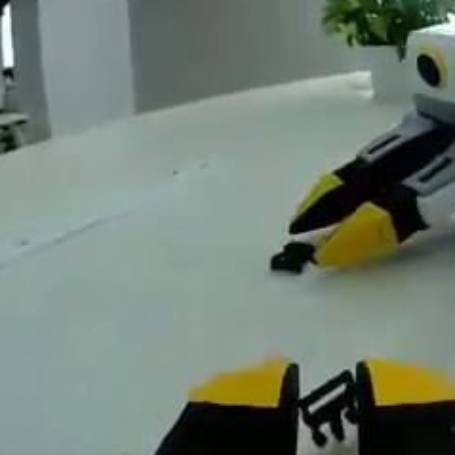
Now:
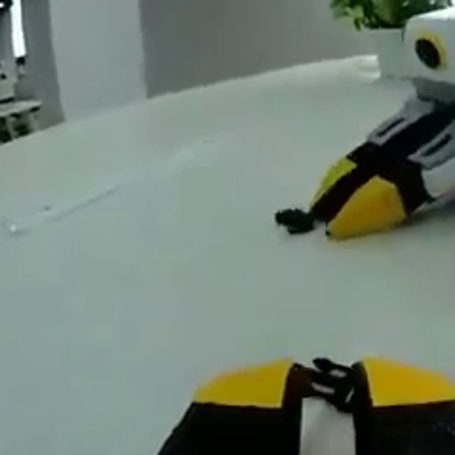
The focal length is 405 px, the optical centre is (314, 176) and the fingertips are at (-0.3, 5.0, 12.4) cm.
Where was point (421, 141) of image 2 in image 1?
[418, 165]
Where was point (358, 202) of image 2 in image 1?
[349, 230]
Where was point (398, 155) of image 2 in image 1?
[393, 179]
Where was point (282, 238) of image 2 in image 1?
[273, 271]
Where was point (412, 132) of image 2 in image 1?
[407, 151]
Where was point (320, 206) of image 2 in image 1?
[303, 222]
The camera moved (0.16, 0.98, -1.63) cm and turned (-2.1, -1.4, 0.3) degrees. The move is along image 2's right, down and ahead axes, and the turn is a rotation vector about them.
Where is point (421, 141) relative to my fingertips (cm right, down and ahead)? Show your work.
In image 1: (418, 165)
Lens distortion: small
Without the rotation = (418, 165) rotated by (2.1, 1.4, -0.3) degrees = (429, 149)
Shift in x = 429 − 421 = 8 px, too small to triangulate
Depth by eye ≈ 28.7 cm
Right of the camera ≈ 7.8 cm
Down from the camera ≈ -2.5 cm
From the fingertips = (right, down, depth) − fingertips = (7.8, -2.5, 28.7) − (-0.3, 5.0, 12.4) = (8.1, -7.5, 16.3) cm
If I closed now, would that point be between the fingertips? no
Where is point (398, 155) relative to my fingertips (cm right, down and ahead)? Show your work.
In image 1: (393, 179)
Lens distortion: small
Without the rotation = (393, 179) rotated by (2.1, 1.4, -0.3) degrees = (403, 164)
Shift in y = 164 − 155 = 9 px, too small to triangulate
Depth by eye ≈ 28.7 cm
Right of the camera = (x − centre x) × depth / focal length = (398 − 314) × 28.7 / 405 = 6.0 cm
Down from the camera = (y − centre y) × depth / focal length = (155 − 176) × 28.7 / 405 = -1.5 cm
From the fingertips = (right, down, depth) − fingertips = (6.0, -1.5, 28.7) − (-0.3, 5.0, 12.4) = (6.3, -6.5, 16.3) cm
If I closed now, would that point be between the fingertips? no
